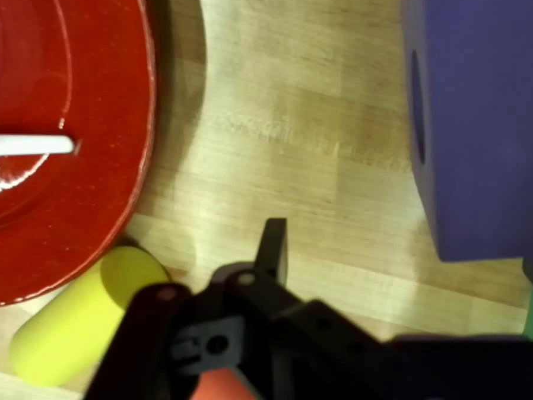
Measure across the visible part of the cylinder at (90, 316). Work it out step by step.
Physical size: about 8.4 cm
Opposite edges: (20, 377), (157, 259)
Apparent size = sqrt((157 - 20)^2 + (377 - 259)^2) = 181 px
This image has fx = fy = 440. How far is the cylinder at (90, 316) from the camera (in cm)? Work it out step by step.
Depth = focal length * physical size / apparent size = 440 * 8.4 / 181 = 20.4 cm
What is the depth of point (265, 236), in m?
0.138
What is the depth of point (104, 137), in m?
0.186
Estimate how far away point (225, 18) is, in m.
0.179
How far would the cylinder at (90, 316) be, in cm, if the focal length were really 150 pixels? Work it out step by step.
Depth = focal length * physical size / apparent size = 150 * 8.4 / 181 = 7.0 cm
